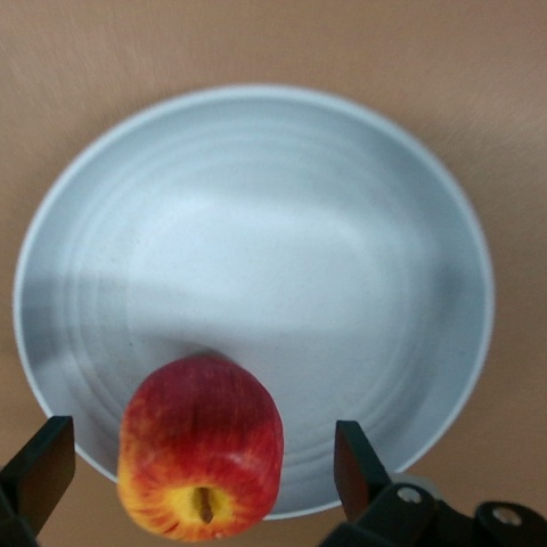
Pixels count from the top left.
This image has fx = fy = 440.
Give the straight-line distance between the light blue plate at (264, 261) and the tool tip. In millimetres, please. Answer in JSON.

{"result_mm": 80}

